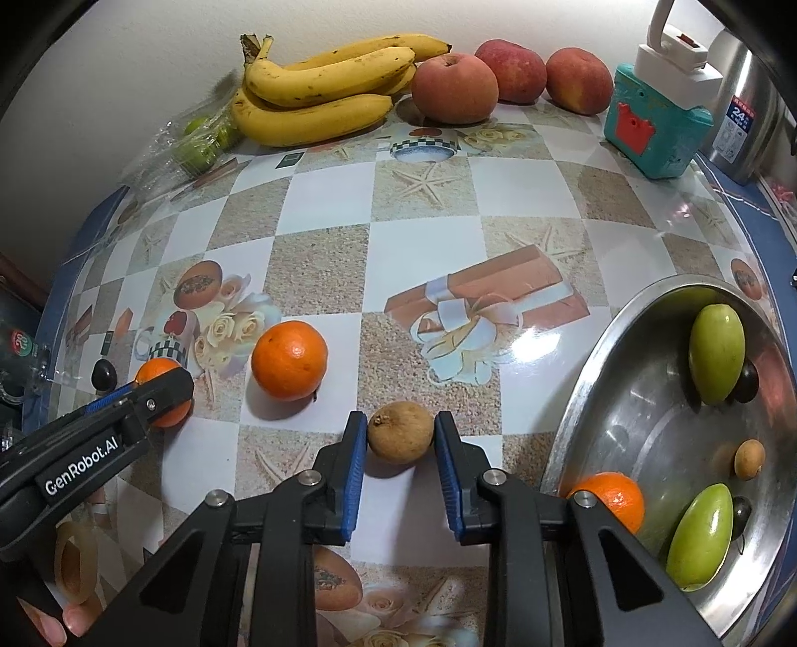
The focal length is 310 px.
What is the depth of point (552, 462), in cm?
8.9
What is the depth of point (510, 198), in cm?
16.8
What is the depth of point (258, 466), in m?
0.136
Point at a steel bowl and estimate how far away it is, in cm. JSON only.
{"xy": [642, 448], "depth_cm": 10.8}
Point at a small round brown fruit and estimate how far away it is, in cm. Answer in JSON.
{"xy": [400, 434], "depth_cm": 10.9}
